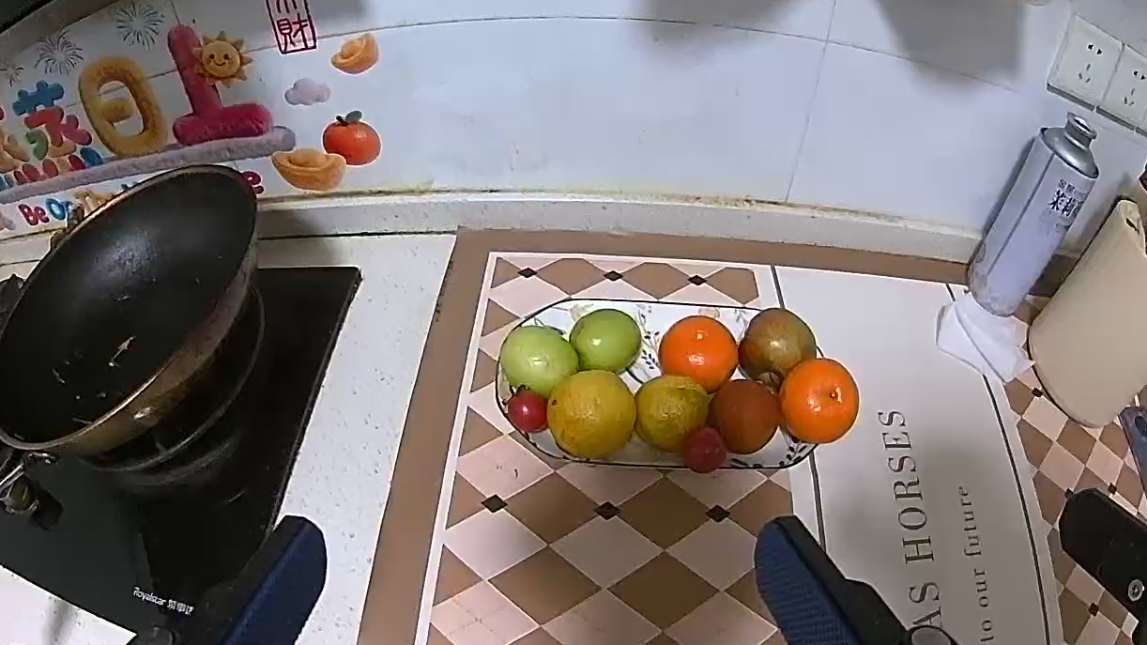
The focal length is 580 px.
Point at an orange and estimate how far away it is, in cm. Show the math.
Position in the image: (697, 349)
Opposite edges: (663, 336), (736, 364)
Apparent size = √((736 − 663)² + (364 − 336)²) = 78 px
True size ≈ 6.1 cm
Depth = focal length × true size ÷ apparent size = 580 × 6.1 ÷ 78 = 45.4 cm
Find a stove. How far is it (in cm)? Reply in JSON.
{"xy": [129, 531], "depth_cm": 39.6}
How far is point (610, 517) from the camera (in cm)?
40.5
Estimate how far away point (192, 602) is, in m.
0.36
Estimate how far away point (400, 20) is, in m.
0.42
